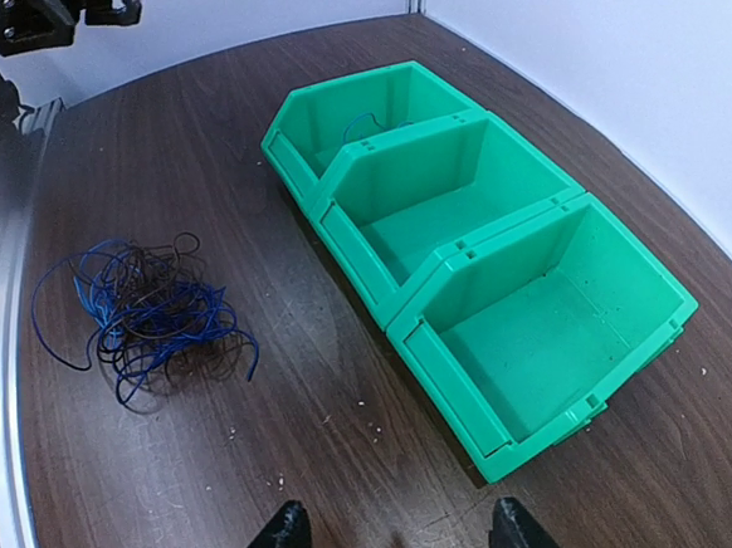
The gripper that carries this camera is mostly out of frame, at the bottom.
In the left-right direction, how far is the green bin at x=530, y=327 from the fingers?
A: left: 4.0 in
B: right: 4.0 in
B
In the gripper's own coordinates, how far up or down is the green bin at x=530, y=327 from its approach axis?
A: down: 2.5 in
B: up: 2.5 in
A
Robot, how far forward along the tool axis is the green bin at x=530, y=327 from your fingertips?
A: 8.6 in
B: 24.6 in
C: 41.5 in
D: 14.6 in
A
